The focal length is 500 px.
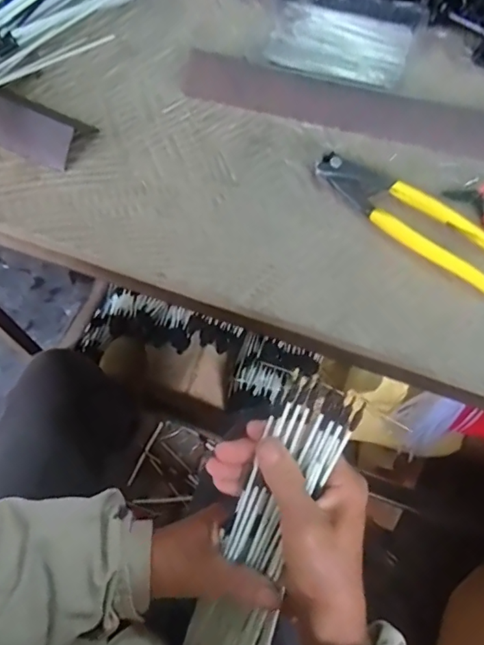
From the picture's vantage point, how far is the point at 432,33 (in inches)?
18.71

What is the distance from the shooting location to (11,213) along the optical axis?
1.253ft

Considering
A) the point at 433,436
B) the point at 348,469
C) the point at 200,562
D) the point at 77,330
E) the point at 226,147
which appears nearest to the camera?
the point at 348,469

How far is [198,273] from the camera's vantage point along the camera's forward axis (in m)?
0.366

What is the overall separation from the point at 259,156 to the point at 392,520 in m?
0.869

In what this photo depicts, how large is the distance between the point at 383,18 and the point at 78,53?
28.7cm

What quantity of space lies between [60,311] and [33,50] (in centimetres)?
90.9

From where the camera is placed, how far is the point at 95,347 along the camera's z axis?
108.2cm

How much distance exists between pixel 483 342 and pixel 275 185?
0.642 ft

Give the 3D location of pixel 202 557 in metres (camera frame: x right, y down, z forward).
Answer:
(-0.028, 0.164, 0.351)

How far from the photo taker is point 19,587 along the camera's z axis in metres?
0.317

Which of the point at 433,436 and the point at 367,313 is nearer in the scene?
the point at 367,313

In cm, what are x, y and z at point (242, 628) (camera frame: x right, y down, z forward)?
(0.0, 24.1, 39.6)

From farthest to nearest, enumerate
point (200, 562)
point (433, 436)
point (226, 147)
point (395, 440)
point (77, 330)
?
point (77, 330) → point (395, 440) → point (433, 436) → point (226, 147) → point (200, 562)

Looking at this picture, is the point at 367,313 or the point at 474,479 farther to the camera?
the point at 474,479

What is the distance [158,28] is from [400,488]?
922mm

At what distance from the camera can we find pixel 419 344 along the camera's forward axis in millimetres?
349

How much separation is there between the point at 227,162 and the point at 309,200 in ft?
0.245

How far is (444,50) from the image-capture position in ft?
1.558

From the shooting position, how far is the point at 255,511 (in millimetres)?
337

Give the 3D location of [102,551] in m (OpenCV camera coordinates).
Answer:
(-0.092, 0.152, 0.335)

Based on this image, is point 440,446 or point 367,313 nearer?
point 367,313

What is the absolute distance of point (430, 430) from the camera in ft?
2.606
